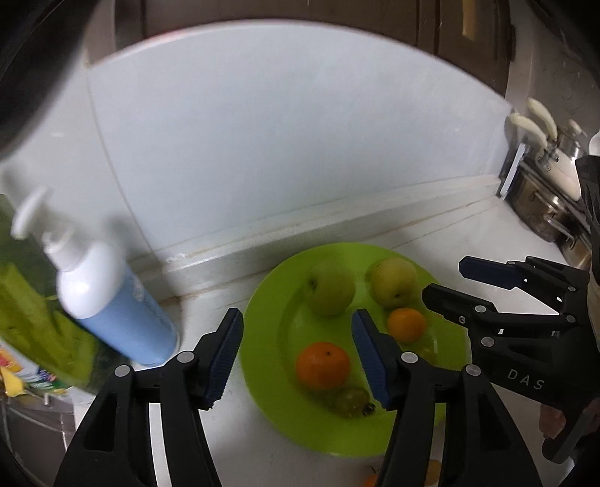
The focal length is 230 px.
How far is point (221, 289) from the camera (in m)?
0.247
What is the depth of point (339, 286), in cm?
19.4
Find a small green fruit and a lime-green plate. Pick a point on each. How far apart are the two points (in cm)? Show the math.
Small green fruit: at (330, 288), depth ≈ 19.0 cm
Lime-green plate: at (280, 325), depth ≈ 20.5 cm
Difference in the image plane ≈ 5.7 cm
Depth difference = 20.5 - 19.0 = 1.5 cm
Distance = √(difference in the image plane² + depth difference²) = √(5.7² + 1.5²) = 5.9 cm
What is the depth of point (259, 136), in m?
0.169
